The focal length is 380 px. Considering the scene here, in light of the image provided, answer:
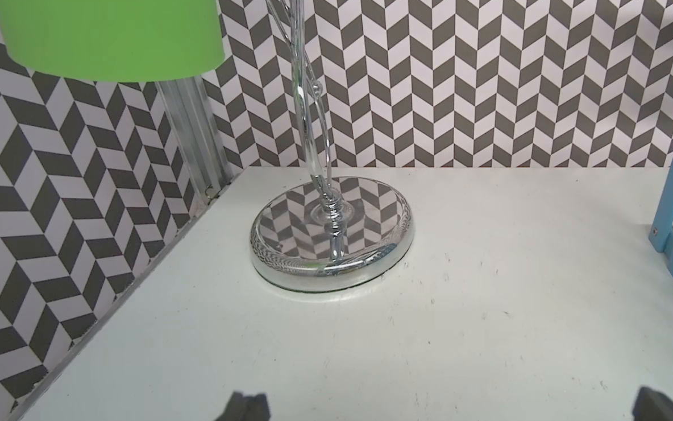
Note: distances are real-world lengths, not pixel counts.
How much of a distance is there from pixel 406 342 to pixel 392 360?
0.054ft

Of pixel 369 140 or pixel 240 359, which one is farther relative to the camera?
pixel 369 140

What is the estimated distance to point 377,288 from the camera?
12.44 inches

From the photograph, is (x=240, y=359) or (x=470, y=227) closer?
(x=240, y=359)

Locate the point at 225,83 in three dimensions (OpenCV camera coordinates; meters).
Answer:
(-0.123, -0.141, 0.492)

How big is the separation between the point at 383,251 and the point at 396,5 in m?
0.245

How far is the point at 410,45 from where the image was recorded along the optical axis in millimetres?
403

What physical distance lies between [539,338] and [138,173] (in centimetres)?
41.4

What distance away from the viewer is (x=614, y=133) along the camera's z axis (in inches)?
15.37

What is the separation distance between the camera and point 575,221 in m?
0.339

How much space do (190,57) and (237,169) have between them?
0.344 meters

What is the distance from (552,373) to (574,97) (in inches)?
11.92

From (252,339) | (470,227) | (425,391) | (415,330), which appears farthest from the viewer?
(470,227)

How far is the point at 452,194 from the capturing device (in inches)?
16.09

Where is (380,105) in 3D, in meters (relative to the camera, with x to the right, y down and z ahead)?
(0.056, -0.116, 0.447)

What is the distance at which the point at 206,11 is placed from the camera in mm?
207

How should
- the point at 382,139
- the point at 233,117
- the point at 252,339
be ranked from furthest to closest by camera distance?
the point at 233,117 → the point at 382,139 → the point at 252,339

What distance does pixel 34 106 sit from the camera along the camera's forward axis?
369 mm

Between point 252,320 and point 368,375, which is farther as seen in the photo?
point 252,320

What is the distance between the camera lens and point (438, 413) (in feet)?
0.744

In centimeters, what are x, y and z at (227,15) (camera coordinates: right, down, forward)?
(-11.4, -20.3, 45.3)

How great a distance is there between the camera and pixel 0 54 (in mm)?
346

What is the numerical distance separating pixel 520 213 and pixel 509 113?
0.121 m
